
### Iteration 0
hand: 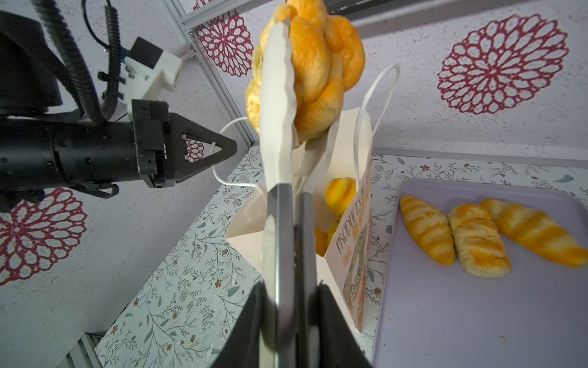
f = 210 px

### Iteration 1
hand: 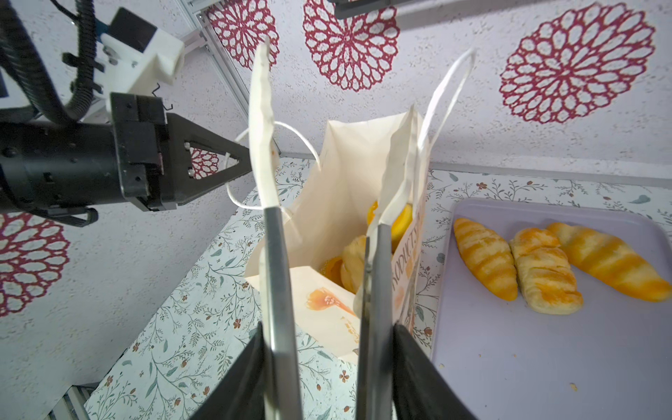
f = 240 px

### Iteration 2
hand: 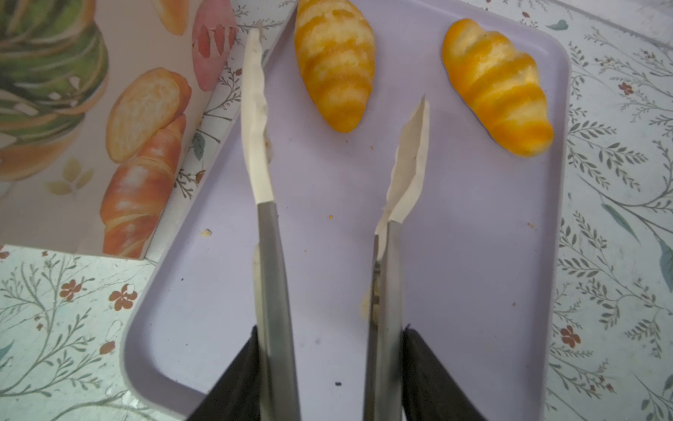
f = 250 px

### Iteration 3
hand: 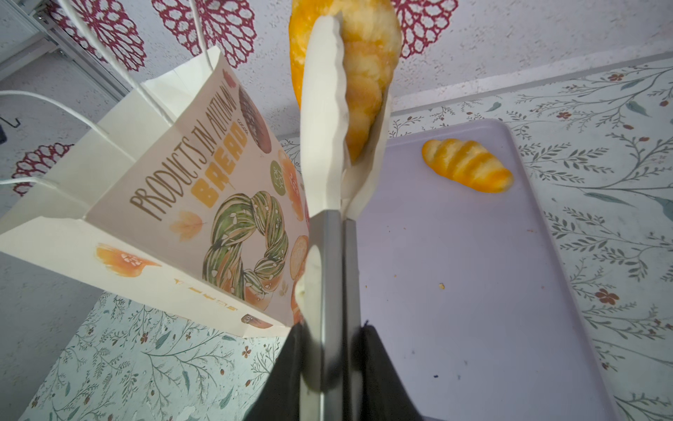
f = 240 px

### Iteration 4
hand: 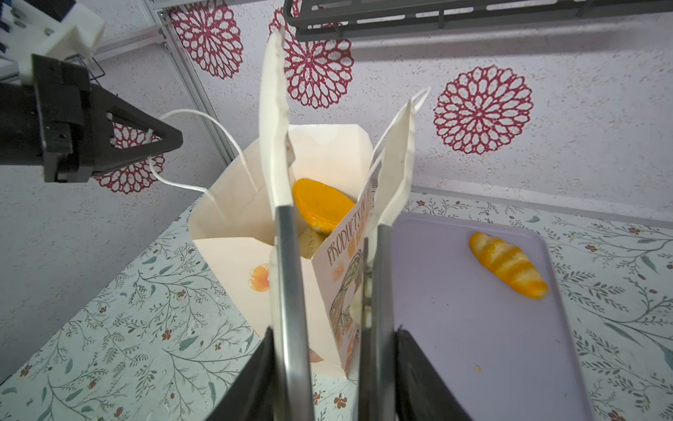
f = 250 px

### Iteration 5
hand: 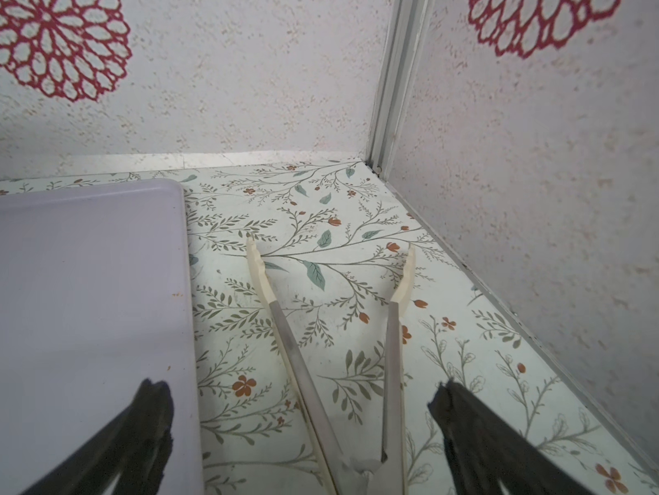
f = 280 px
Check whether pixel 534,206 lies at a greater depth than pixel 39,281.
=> Yes
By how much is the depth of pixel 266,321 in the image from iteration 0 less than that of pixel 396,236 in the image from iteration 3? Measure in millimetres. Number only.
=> 269
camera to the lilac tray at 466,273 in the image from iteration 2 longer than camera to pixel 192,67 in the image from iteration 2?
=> Yes
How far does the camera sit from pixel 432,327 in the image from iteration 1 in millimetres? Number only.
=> 357
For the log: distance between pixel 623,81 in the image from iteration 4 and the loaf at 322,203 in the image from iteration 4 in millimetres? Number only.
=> 500
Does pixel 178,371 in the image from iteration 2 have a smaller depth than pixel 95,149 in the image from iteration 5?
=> Yes
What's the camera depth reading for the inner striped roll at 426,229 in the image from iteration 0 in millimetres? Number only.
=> 365
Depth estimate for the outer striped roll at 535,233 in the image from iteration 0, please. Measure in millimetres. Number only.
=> 315
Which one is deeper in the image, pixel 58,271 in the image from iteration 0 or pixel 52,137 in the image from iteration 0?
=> pixel 58,271 in the image from iteration 0
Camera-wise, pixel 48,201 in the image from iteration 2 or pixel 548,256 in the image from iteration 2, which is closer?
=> pixel 48,201 in the image from iteration 2
